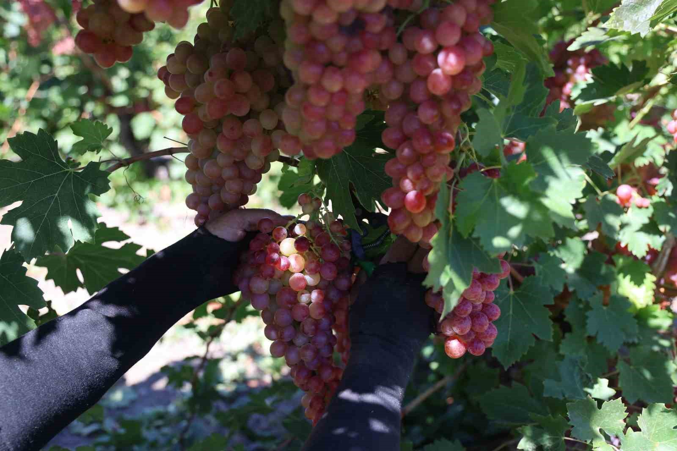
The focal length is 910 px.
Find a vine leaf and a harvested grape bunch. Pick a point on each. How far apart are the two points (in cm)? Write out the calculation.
Vine leaf: at (454, 257), depth ~ 95.0 cm
Harvested grape bunch: at (303, 298), depth ~ 116.4 cm
Offset in the image plane ~ 17.7 cm
Depth offset = 116.4 - 95.0 = 21.4 cm
Distance = sqrt(offset in the image plane**2 + depth offset**2) = sqrt(17.7**2 + 21.4**2) = 27.8 cm
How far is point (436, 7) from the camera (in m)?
0.932
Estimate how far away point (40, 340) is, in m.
1.093
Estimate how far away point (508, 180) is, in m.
0.947
